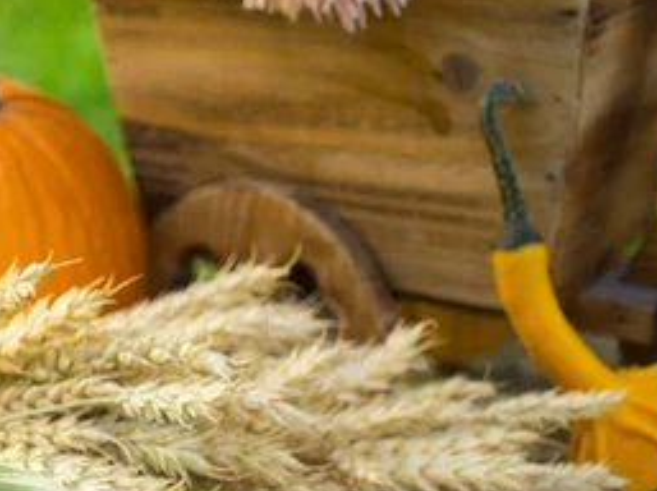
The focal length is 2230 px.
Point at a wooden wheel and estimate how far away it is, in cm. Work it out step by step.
Position in the image: (274, 241)
Opposite edges: (162, 213), (392, 295)
Span in pixels = sqrt((392 - 162)^2 + (295 - 213)^2) = 244 px
Physical span: about 10.0 cm
Depth = focal length * physical span / span in pixels = 2230 * 10.0 / 244 = 91.4 cm
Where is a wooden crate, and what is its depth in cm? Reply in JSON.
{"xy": [420, 106], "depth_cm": 86.2}
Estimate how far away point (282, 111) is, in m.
0.903
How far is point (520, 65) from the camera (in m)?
0.827
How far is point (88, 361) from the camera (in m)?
0.773
